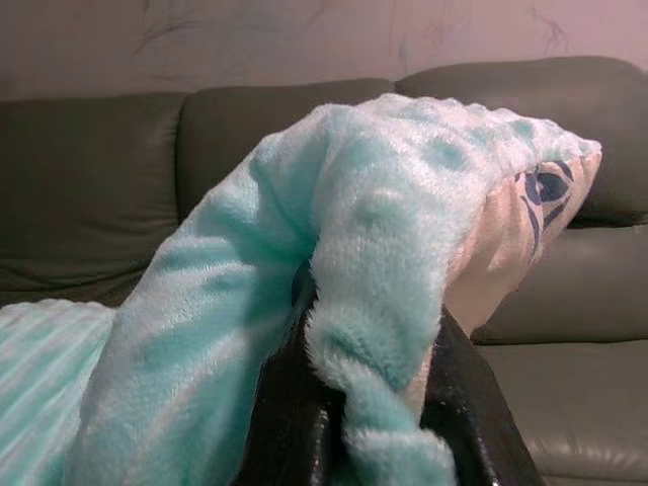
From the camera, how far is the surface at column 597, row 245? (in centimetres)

Roughly 88.7 cm from the viewpoint.

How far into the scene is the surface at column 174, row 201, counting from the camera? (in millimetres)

Roughly 945 mm from the viewpoint.

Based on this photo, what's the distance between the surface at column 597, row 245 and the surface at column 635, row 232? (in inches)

3.6 in or so.

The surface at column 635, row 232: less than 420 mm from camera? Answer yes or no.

no

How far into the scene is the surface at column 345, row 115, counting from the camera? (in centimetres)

I'd estimate 10.6 cm.

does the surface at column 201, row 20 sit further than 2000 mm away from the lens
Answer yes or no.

no

